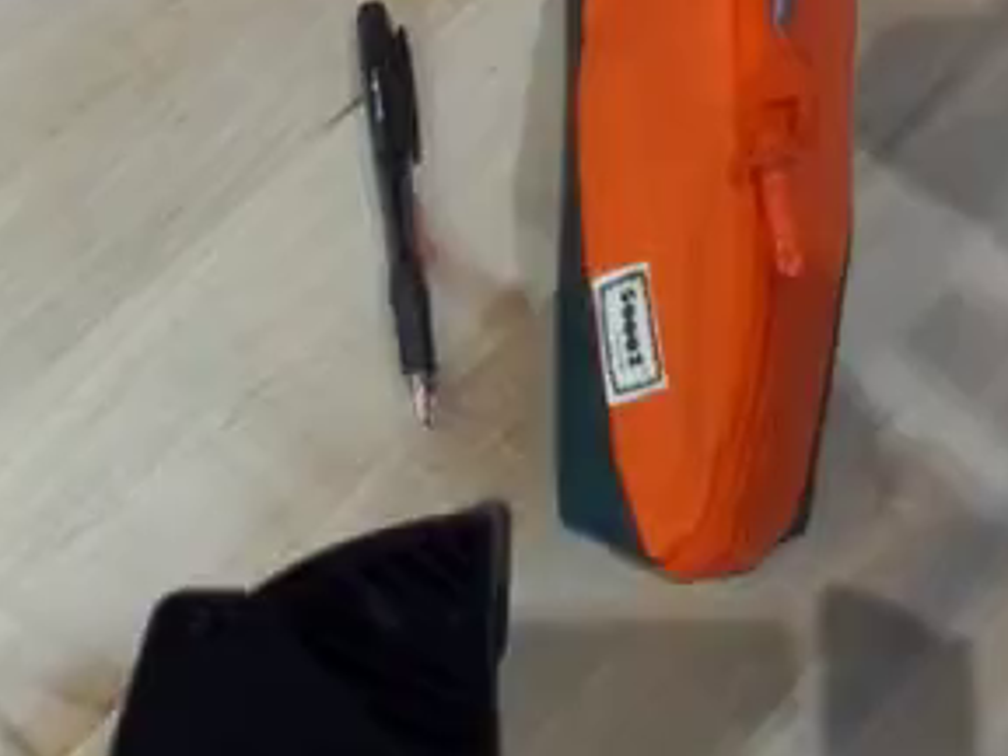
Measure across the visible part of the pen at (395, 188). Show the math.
Actual span ~ 13.8 cm
Edge pixels: (379, 0), (416, 415)
Span in pixels = sqrt((416 - 379)**2 + (415 - 0)**2) = 417 px
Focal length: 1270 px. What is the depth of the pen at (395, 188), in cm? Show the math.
Distance = focal length * actual span / span in pixels = 1270 * 13.8 / 417 = 42.0 cm
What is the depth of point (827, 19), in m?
0.345
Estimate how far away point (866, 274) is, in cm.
41.3
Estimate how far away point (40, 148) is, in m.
0.406
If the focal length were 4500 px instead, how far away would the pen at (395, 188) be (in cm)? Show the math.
Distance = focal length * actual span / span in pixels = 4500 * 13.8 / 417 = 148.9 cm
